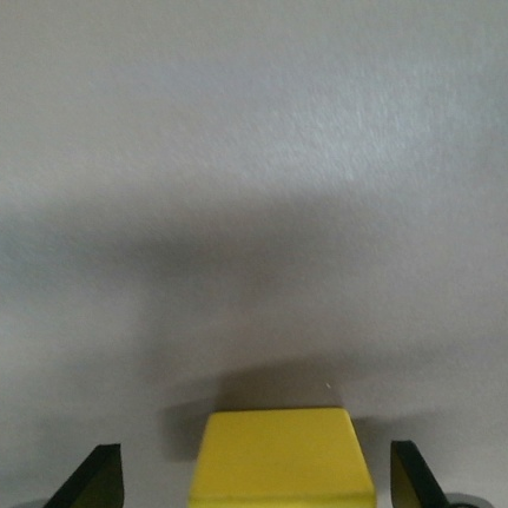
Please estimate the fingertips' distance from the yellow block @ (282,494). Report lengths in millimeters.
45 millimeters
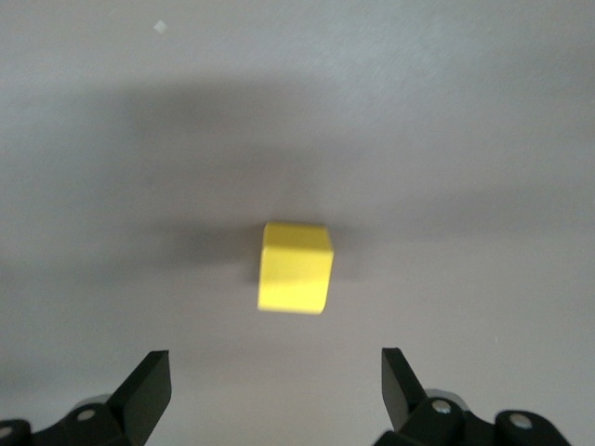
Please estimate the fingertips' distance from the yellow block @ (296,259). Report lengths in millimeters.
94 millimeters
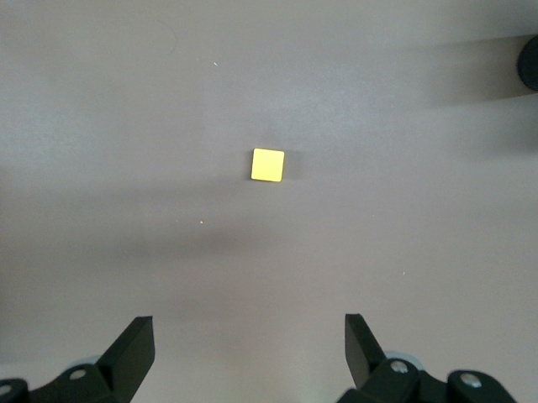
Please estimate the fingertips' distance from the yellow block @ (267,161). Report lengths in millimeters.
385 millimeters
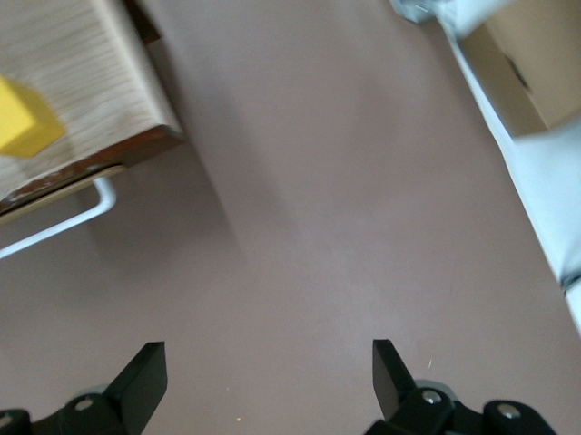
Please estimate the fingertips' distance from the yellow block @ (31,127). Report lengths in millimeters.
302 millimeters
